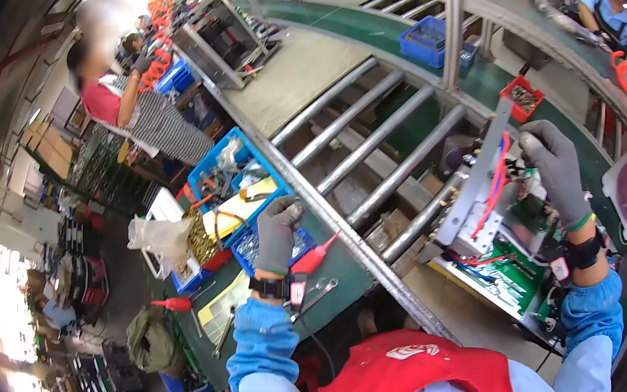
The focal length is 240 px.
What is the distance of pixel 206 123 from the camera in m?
1.653

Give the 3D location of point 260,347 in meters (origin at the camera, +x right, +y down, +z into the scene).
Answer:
(-0.083, 0.232, 0.307)

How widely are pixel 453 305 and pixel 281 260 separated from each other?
1.521 feet

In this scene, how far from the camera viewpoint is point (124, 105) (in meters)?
0.758

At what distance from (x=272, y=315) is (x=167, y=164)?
1.817 m

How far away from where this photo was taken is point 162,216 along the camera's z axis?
0.897m

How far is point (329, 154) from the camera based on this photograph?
130.9cm

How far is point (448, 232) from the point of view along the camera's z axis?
23.2 cm

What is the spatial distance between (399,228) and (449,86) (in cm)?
58.8

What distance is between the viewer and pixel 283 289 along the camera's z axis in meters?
0.392

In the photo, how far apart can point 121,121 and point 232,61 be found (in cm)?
60.1

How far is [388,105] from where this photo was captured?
5.211 feet

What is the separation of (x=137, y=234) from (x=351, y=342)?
120.8 centimetres

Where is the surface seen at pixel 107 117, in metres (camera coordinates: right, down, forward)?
(-0.925, -0.352, 0.730)

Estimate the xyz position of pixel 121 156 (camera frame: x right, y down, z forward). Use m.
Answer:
(-1.689, -0.349, 1.579)

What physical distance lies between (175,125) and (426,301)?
4.409 ft

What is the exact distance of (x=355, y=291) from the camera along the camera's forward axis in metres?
0.586

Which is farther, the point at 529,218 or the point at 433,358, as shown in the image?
the point at 529,218

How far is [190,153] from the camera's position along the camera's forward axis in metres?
1.180
